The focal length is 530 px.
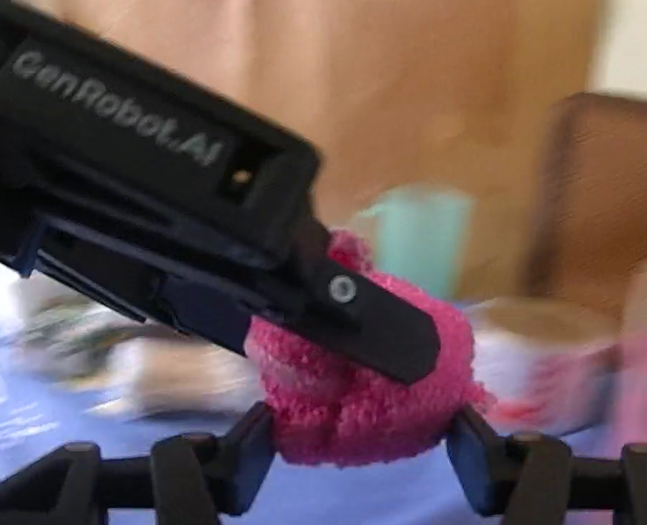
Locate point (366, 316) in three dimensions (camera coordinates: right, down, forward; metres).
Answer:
(0.009, 0.011, 0.111)

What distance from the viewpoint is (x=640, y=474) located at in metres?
0.071

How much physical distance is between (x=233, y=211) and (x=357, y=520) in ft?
0.554

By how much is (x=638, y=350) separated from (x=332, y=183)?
44.4cm

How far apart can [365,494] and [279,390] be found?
0.126 meters

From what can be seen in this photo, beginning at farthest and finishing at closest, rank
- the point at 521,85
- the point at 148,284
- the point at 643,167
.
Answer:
the point at 521,85 > the point at 643,167 > the point at 148,284

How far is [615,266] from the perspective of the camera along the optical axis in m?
0.476

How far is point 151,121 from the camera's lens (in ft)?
0.255

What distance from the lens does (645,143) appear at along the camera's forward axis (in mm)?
451

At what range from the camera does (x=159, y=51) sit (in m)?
0.679

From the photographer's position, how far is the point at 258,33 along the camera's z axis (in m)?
0.621

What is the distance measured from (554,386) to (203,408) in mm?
194

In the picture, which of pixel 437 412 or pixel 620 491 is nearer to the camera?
pixel 620 491

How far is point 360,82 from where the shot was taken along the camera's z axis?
0.586 m

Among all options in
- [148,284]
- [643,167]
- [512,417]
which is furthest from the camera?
[643,167]

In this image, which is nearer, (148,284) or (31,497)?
(31,497)

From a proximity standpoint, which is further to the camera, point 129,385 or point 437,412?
point 129,385

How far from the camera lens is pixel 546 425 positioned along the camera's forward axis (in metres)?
0.271

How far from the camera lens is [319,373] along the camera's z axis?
114 millimetres

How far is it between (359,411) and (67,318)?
29.7cm

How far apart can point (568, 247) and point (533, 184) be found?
0.079 m

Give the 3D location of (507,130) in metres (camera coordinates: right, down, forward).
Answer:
(0.195, -0.144, 0.533)

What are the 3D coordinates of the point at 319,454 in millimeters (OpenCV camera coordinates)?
(-1, 45, 118)
